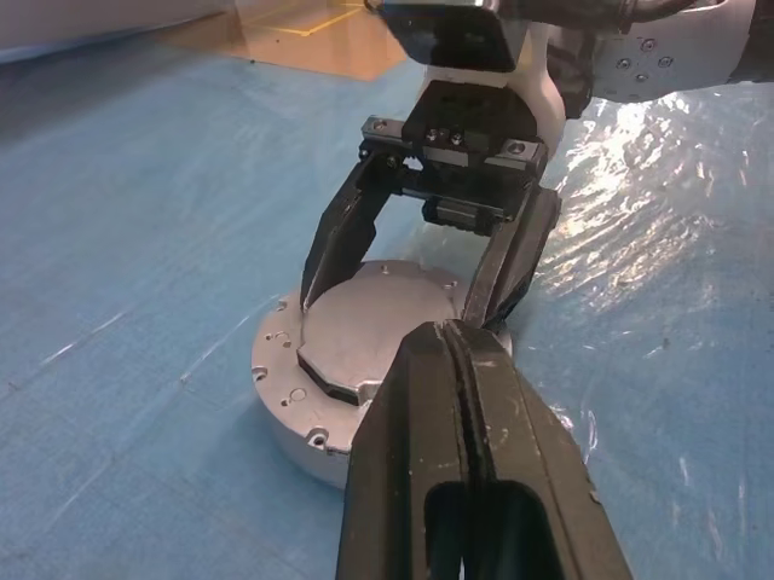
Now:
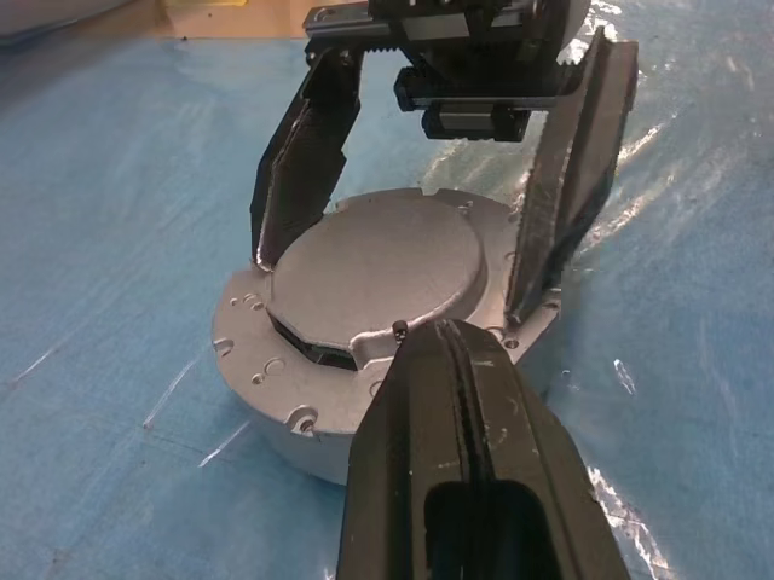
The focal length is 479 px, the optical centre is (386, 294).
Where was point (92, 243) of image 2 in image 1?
[157, 235]
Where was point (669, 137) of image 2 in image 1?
[625, 226]
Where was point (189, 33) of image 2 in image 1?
[258, 56]
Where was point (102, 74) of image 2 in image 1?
[180, 83]
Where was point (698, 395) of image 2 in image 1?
[571, 427]
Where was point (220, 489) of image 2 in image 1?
[228, 432]
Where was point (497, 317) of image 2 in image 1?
hidden
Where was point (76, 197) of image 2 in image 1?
[149, 193]
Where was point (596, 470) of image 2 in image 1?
hidden
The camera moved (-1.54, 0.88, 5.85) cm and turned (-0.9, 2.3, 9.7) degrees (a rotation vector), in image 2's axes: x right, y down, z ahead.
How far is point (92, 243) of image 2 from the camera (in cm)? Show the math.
Same point in image 1: (157, 235)
Lens distortion: small
Corrected for the turn = (157, 235) rotated by (0.9, -2.3, -9.7) degrees = (125, 268)
Parallax in x = 125 − 92 = 33 px
Pixels from centre = 125 − 386 = -261 px
Depth = (focal length × move right − pixels from centre × move ahead) / parallax = (479 × (-1.54) − (-261) × 5.85) / 33 = (-737.66 − (-1526.85)) / 33 = 789.19 / 33 = 23.9 cm
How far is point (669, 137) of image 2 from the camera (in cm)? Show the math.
Same point in image 1: (625, 226)
Lens distortion: small
Corrected for the turn = (625, 226) rotated by (0.9, -2.3, -9.7) degrees = (587, 183)
Parallax in x = 587 − 669 = -82 px
Pixels from centre = 587 − 386 = 201 px
Depth = (focal length × move right − pixels from centre × move ahead) / parallax = (479 × (-1.54) − 201 × 5.85) / (-82) = (-737.66 − 1175.85) / (-82) = -1913.51 / (-82) = 23.3 cm
